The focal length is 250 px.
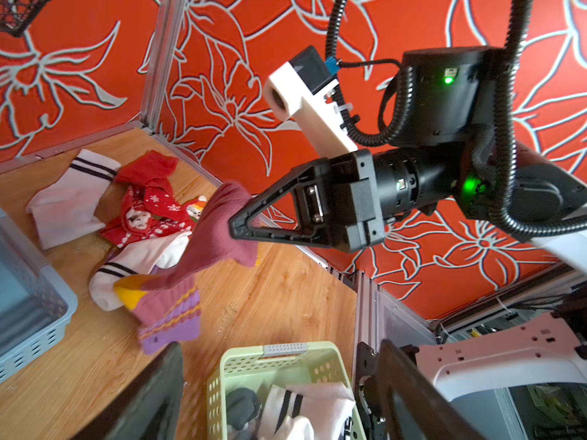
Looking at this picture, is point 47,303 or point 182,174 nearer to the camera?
point 47,303

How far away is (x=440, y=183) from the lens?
22.5cm

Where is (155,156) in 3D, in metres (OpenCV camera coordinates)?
(-0.322, -0.139, 0.552)

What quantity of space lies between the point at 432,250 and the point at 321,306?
326 mm

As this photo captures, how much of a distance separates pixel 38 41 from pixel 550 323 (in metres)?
0.845

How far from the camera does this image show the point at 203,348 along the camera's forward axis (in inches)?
15.31

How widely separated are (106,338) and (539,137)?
797 mm

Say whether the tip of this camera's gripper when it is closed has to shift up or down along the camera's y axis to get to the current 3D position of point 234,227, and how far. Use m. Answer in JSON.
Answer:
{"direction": "up", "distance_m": 0.042}

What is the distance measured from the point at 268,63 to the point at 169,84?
0.281 m

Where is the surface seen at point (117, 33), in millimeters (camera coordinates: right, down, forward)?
(-346, -343, 453)

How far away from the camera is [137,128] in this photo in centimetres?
59.9

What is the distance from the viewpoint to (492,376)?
389mm

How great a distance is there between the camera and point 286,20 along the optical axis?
0.490m

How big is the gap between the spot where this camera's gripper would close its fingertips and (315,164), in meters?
0.148

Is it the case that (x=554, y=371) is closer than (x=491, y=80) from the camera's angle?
No

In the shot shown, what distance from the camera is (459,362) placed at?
41.6 centimetres

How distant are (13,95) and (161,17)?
32.3cm

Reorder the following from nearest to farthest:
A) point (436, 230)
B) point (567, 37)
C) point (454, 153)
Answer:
point (454, 153) → point (567, 37) → point (436, 230)

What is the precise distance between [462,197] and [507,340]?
0.976ft

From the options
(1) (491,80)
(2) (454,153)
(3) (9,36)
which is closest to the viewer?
(1) (491,80)

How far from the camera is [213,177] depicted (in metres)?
0.697

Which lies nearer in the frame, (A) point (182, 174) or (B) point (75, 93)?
(B) point (75, 93)

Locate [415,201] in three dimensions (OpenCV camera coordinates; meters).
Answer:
(0.105, -0.015, 0.221)

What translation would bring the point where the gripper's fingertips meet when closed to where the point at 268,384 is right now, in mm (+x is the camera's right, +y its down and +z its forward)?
(-36, 204, 312)

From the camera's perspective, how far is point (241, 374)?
386 mm

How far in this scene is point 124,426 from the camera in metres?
0.060

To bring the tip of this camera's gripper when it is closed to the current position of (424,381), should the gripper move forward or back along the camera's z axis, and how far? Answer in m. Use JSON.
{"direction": "back", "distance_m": 0.020}
